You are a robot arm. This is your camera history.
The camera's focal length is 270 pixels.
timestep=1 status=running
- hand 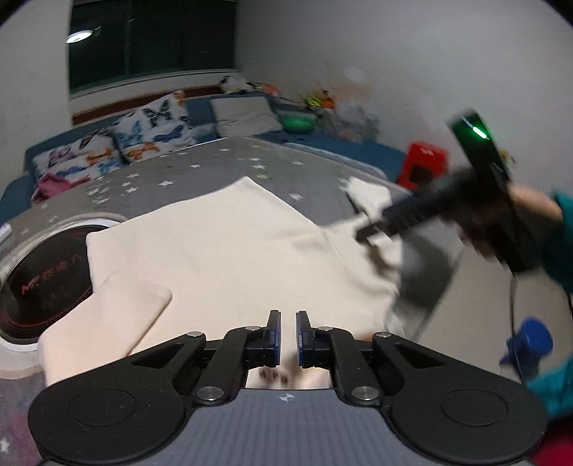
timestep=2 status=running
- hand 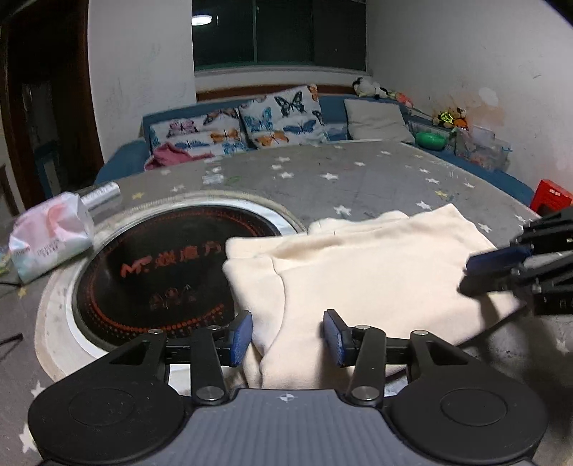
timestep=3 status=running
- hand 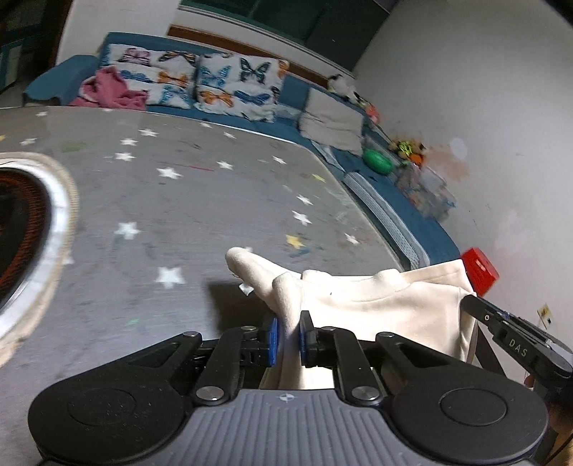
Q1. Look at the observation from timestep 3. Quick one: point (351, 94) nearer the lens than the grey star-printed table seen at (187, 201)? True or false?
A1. false

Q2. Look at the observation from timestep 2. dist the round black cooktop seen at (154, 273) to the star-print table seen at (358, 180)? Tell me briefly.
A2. The distance is about 0.33 m.

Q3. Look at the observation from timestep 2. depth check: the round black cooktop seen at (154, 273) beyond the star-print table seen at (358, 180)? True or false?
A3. false

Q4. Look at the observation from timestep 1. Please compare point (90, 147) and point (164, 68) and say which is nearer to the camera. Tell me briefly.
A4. Should be point (90, 147).

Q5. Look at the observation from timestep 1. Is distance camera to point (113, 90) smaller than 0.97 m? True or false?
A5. false

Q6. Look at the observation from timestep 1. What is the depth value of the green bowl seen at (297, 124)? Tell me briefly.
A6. Around 1.97 m.

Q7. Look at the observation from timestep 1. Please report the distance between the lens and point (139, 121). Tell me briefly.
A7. The depth is 1.49 m.

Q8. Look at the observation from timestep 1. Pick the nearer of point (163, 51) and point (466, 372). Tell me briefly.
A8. Point (466, 372) is the nearer one.

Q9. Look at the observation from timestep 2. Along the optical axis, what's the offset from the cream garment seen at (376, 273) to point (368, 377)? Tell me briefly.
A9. Depth difference is -0.13 m.

